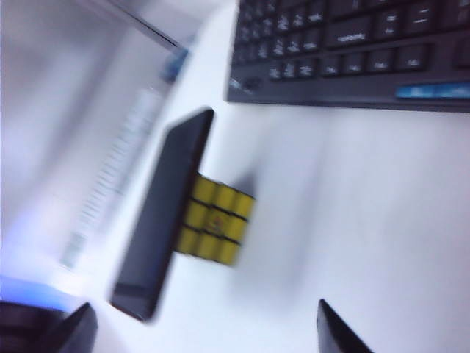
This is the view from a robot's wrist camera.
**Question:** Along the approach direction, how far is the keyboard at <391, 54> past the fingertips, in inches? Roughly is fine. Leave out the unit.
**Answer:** 5

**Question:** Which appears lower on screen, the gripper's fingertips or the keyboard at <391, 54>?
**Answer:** the gripper's fingertips

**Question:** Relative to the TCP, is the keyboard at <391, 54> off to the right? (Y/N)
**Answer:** Y

